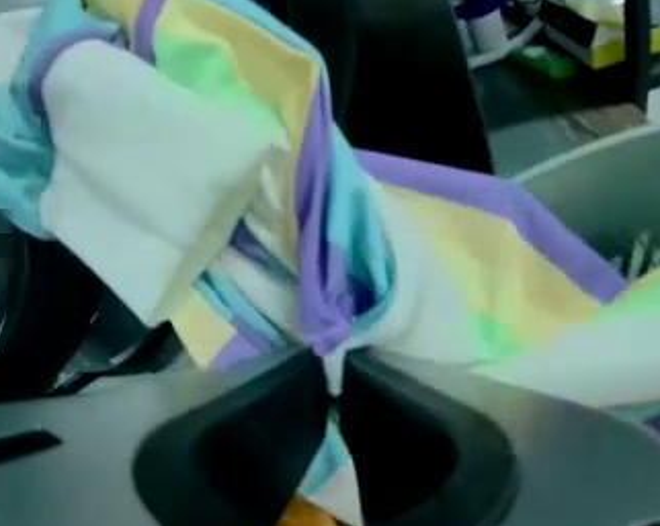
Query: What's the distance from my viewpoint to the spot at <554, 140>? Tell me briefly.
Result: About 47 cm from the camera.
Query: Assess if the spot at <613, 125> is at a larger distance from the camera than the spot at <343, 84>. Answer yes or no.
Result: yes
Query: Can you tell how far the spot at <425, 35> is from the camera? Tell me briefly.
Result: Somewhere near 19 cm.
Query: How do the spot at <583, 31> and the spot at <507, 58> compare, which is closer to the camera? Tell me briefly.
Result: the spot at <583, 31>
Query: Estimate the distance from the camera to the spot at <570, 148>. Tell me briefly.
Result: 44 cm from the camera.
Query: What is the distance between the spot at <507, 58> and the spot at <343, 84>, measured point to point? Tell me briefly.
Result: roughly 79 cm
